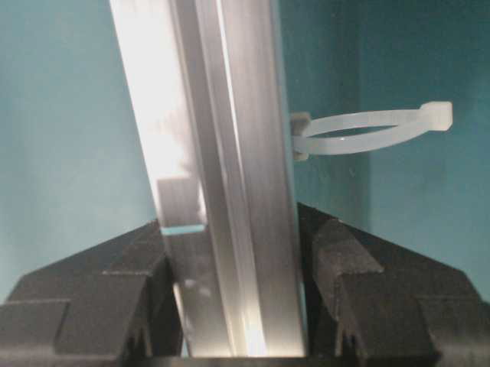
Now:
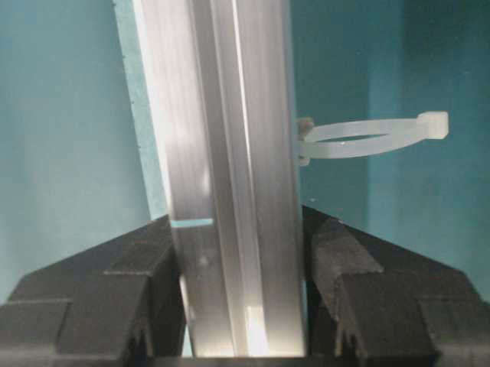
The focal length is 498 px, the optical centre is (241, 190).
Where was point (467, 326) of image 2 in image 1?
on the gripper
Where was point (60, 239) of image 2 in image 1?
[50, 219]
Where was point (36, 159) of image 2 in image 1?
[20, 124]
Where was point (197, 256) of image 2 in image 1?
moved
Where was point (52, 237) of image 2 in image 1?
[40, 216]
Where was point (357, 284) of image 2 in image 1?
on the gripper
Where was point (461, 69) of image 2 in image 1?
out of view
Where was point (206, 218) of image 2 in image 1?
moved
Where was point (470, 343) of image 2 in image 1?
on the gripper
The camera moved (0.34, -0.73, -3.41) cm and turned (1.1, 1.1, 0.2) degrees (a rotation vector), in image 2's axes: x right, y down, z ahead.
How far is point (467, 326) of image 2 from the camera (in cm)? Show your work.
Match in image 1: it moves with the camera, so can't triangulate
Depth by eye ≈ 7.7 cm
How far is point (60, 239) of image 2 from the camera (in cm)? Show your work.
Match in image 1: (50, 219)
Lens distortion: small
Corrected for the turn = (50, 219) rotated by (-1.1, -1.1, -0.2) degrees = (39, 230)
Disparity in x = 39 - 60 = -21 px
Pixels from centre = 39 - 241 = -202 px
Depth = (focal length * move right - pixels from centre * move ahead) / disparity = (498 * 0.34 - (-202) * (-3.41)) / (-21) = (169.32 - 688.82) / (-21) = -519.5 / (-21) = 24.7 cm
